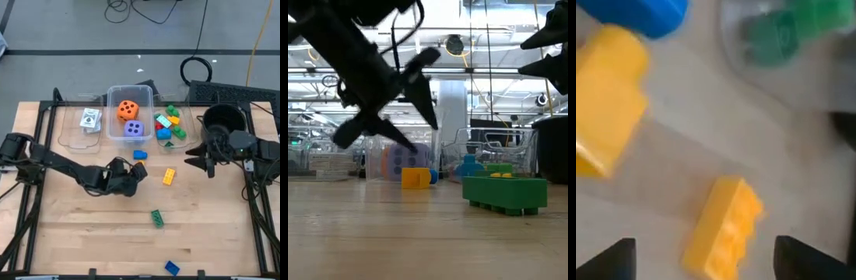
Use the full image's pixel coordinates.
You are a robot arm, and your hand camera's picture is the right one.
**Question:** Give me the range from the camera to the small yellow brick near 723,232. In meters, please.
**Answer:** 0.215 m, roughly.

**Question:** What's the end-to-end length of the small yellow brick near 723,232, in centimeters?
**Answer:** It's about 6.7 cm long.

